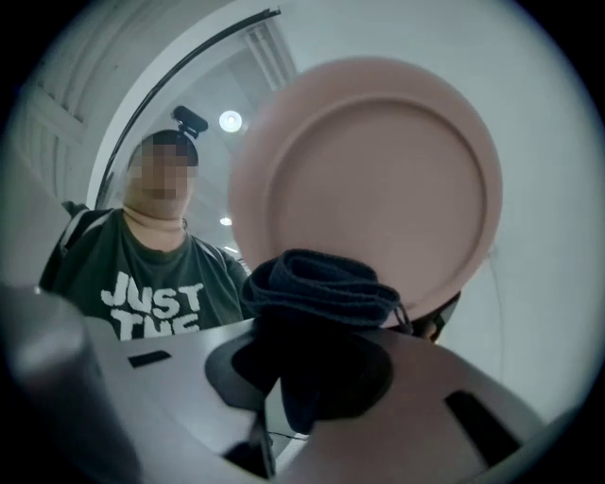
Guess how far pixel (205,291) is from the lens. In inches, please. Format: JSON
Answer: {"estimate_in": 9.2}
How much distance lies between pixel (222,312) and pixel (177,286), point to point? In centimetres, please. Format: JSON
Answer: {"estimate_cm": 9.8}
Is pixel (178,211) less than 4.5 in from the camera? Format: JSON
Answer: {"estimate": false}
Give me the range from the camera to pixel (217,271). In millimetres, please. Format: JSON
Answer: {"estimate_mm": 289}
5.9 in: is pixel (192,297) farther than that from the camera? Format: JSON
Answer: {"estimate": true}
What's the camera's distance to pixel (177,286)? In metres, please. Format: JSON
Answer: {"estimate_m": 0.192}
